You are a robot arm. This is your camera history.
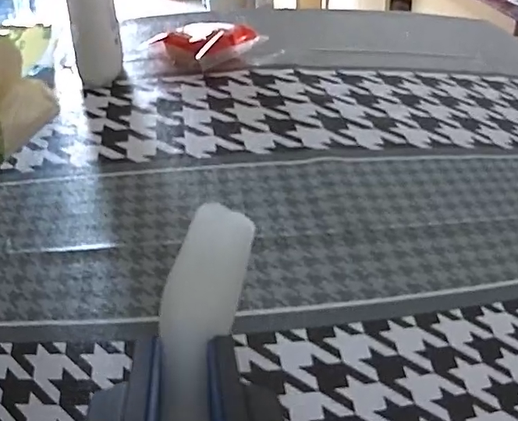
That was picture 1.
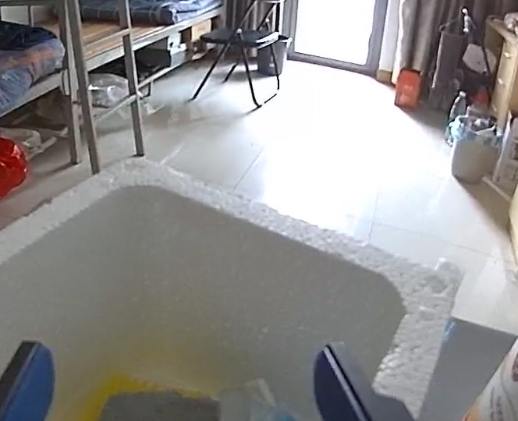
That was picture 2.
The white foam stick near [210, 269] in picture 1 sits 14 cm from the camera.
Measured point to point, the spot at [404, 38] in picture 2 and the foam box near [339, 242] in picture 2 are 342 cm apart.
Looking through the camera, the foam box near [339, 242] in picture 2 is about 20 cm away.
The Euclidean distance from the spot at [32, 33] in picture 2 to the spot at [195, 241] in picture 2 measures 175 cm.
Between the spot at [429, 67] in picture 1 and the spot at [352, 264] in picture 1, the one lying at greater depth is the spot at [429, 67] in picture 1.
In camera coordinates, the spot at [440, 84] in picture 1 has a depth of 37 cm.
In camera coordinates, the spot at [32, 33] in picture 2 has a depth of 160 cm.
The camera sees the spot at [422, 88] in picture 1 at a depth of 37 cm.
